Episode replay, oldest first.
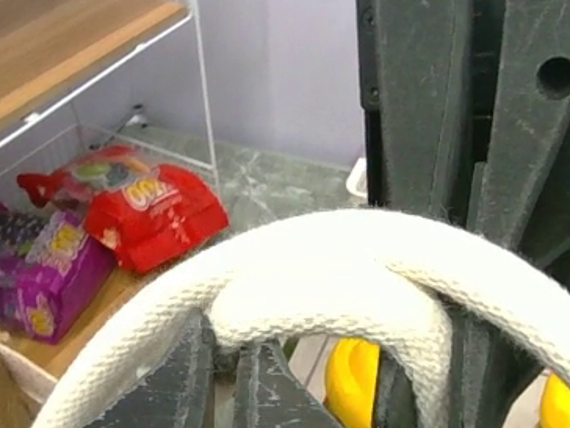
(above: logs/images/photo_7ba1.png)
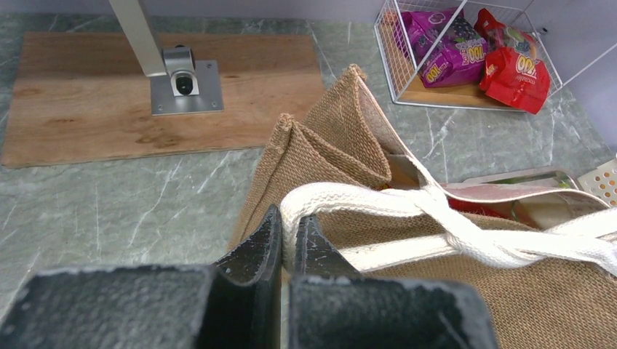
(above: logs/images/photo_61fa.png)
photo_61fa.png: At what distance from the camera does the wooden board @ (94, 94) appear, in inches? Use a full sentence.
The camera sees the wooden board @ (94, 94) at a depth of 17.3 inches.
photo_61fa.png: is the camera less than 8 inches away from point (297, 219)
Yes.
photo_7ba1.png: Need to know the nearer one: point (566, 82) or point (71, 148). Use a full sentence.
Of point (71, 148) and point (566, 82), the one nearer the lens is point (566, 82).
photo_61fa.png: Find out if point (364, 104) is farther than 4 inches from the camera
Yes.
